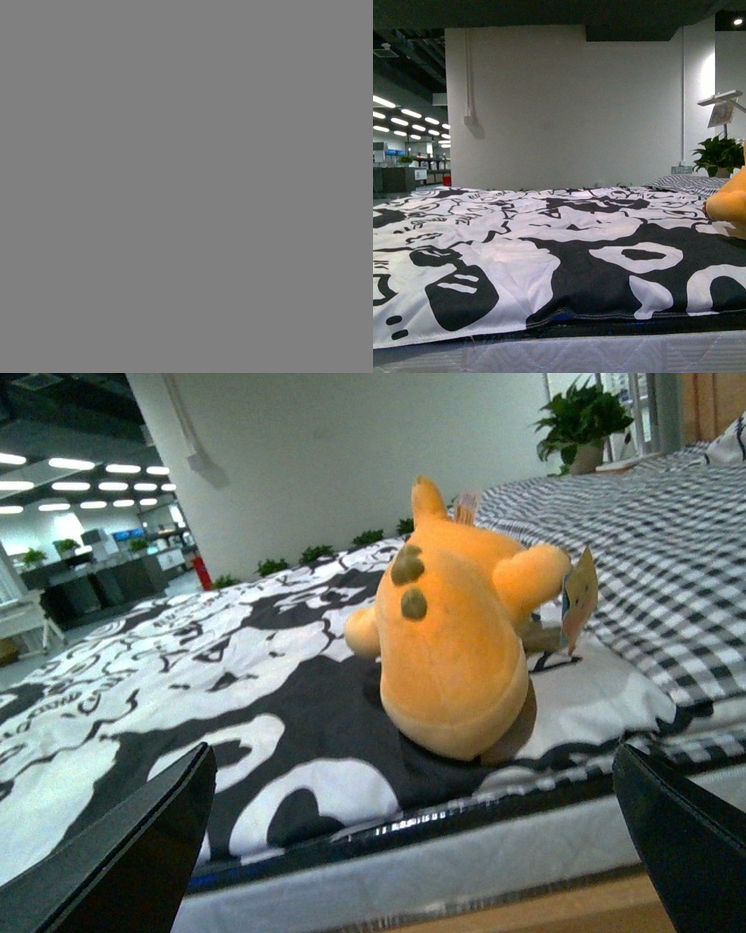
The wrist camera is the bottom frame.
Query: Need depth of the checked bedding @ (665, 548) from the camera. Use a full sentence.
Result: In camera coordinates, the checked bedding @ (665, 548) has a depth of 452 millimetres.
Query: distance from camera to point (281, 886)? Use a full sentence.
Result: The picture puts point (281, 886) at a depth of 309 millimetres.
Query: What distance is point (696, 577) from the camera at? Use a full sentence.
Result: Point (696, 577) sits 373 millimetres from the camera.
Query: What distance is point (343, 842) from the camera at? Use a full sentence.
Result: Relative to the camera, point (343, 842) sits at a depth of 301 millimetres.
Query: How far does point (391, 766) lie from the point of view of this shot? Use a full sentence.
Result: Seen from the camera, point (391, 766) lies at a depth of 322 millimetres.
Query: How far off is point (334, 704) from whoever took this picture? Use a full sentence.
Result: The depth at point (334, 704) is 427 millimetres.
